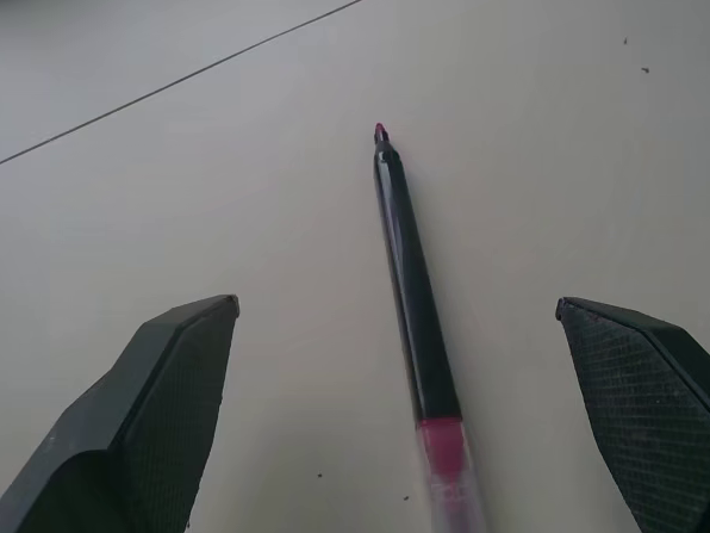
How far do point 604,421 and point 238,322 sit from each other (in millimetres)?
82

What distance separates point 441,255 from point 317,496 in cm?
6.8

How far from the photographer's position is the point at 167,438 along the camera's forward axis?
6.5 cm

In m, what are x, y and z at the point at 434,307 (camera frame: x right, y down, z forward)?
(0.019, 0.010, 0.115)

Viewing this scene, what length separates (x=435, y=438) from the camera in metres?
0.098

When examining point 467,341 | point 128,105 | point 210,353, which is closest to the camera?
point 210,353

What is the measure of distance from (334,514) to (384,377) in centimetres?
3.2

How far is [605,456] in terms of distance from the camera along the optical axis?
0.269ft

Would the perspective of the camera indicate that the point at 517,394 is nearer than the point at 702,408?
No

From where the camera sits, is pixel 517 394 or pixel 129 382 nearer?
pixel 129 382

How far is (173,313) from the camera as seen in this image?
3.22 inches

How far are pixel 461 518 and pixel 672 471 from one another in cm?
4.2

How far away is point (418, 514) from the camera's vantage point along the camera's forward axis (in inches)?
3.78

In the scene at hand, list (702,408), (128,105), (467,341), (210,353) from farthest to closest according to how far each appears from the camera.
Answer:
1. (128,105)
2. (467,341)
3. (210,353)
4. (702,408)

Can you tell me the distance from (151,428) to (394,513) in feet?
0.188

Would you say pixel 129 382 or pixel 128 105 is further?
pixel 128 105

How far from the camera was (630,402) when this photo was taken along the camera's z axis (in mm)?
74

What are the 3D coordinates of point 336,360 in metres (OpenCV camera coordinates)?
(-0.004, 0.023, 0.114)

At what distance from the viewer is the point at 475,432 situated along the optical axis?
0.104 m

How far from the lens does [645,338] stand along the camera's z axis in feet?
0.236

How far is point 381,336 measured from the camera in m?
0.118

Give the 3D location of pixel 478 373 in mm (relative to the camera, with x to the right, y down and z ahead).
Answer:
(29, 26, 112)
